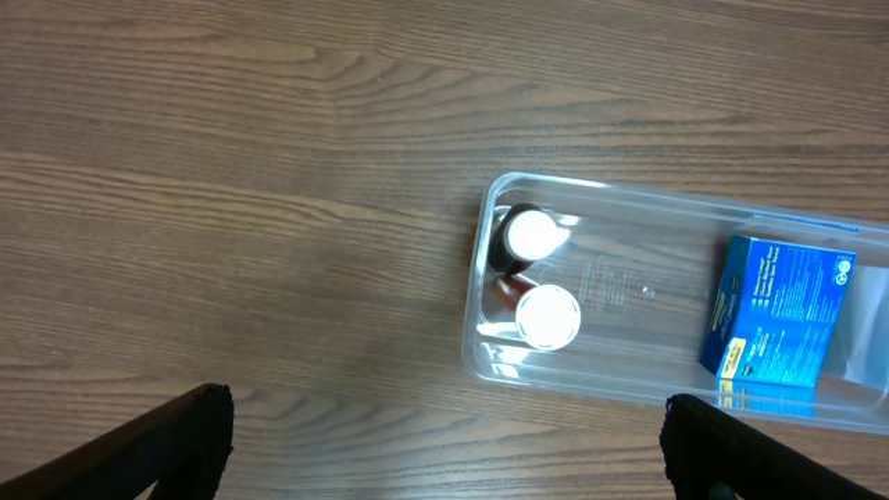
Left of the end effector or right of it, where's the blue box at (782, 285)?
right
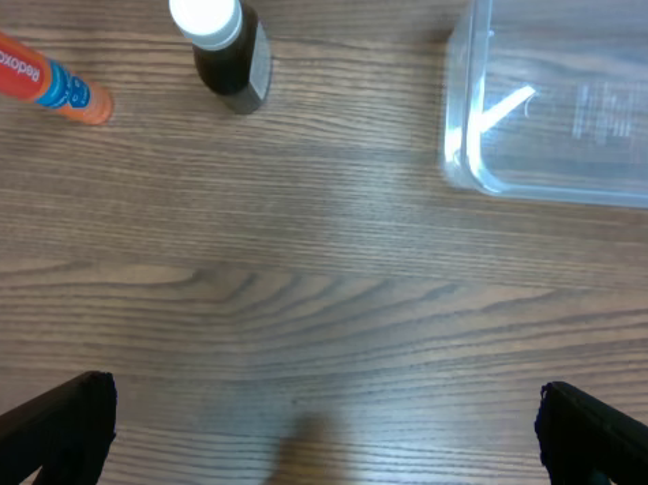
Left of the end effector or right of it, where's the white cap at (206, 14)?
left
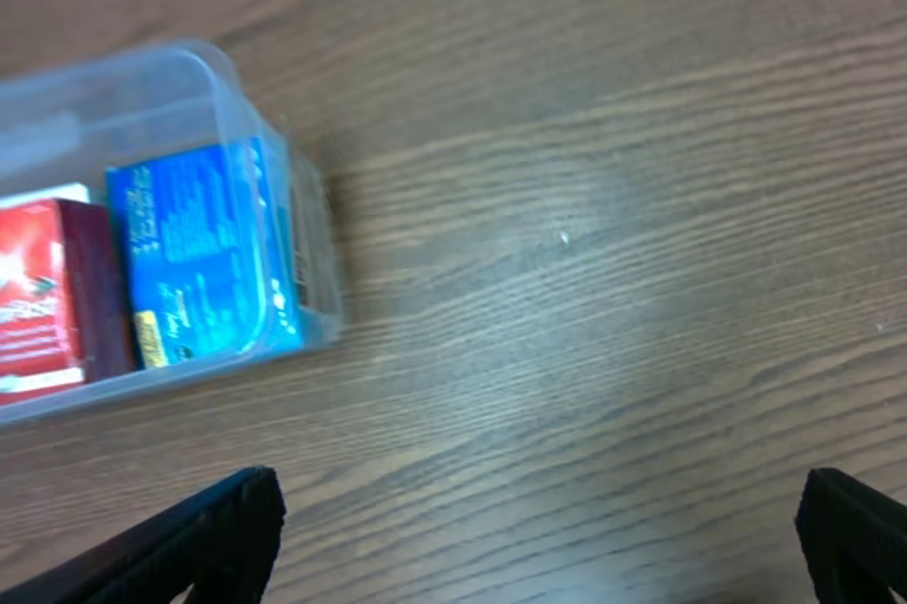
Left of the end effector or right of it, where's the container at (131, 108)?
left
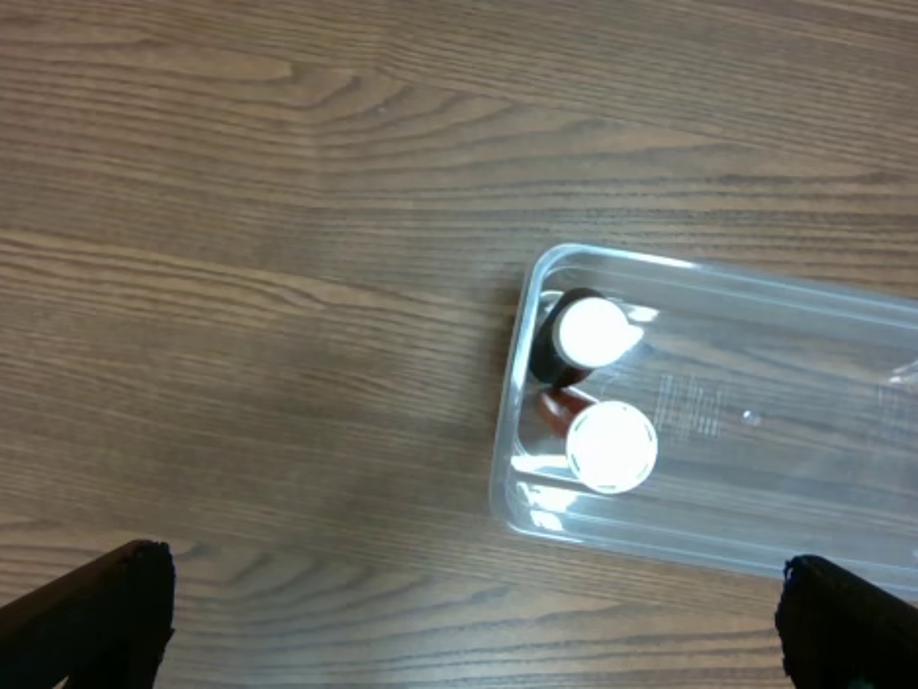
Left of the end effector or right of it, where's the white cap at (613, 443)?
right
